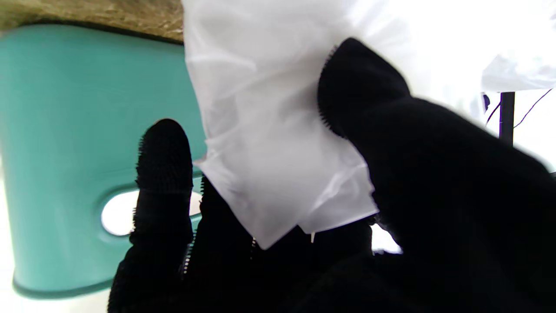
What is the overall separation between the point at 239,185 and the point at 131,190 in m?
0.08

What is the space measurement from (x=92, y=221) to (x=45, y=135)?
51 millimetres

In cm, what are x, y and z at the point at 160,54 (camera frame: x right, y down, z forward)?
(-7.1, -6.5, 15.4)

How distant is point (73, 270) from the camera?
0.12m

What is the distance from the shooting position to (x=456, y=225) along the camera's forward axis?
0.167 feet

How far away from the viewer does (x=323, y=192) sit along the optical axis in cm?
9.7

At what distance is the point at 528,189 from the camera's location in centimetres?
4.5

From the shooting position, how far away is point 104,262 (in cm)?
12.9

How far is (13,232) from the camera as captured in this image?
12.7 centimetres

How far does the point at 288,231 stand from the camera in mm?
92

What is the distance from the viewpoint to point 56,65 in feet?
0.40

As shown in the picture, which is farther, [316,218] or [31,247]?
[31,247]

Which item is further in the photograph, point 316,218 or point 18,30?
point 18,30

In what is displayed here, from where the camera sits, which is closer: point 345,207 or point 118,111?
point 345,207

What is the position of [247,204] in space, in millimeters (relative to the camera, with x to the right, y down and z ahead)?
(-9, 19, 93)

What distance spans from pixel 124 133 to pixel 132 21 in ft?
0.21

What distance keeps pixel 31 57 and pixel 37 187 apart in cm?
6.8

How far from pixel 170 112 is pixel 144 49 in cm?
4.1

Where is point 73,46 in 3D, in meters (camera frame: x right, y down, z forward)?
(-0.105, -0.058, 0.125)

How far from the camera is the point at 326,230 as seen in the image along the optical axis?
9.2 cm

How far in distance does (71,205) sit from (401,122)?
0.511 ft
